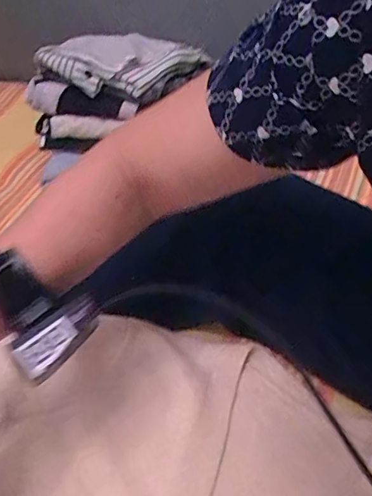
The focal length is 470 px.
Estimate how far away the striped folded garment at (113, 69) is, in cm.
69.7
